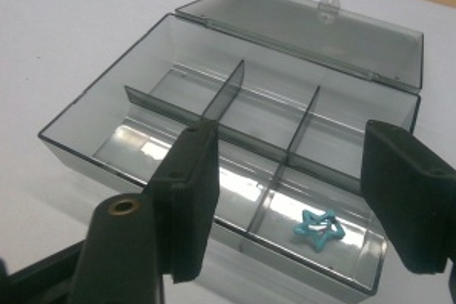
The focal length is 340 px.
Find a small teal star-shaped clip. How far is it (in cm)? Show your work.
Location: (317, 228)
Opposite edges: (304, 236), (335, 216)
Span in pixels = √((335 - 304)² + (236 - 216)²) = 37 px
Actual span ≈ 2.2 cm
Depth = focal length × actual span / span in pixels = 340 × 2.2 / 37 = 20.2 cm
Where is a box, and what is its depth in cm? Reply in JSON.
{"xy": [266, 62], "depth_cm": 24.0}
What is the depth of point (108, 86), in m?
0.208
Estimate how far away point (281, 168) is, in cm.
20.5
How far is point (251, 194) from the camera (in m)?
0.206
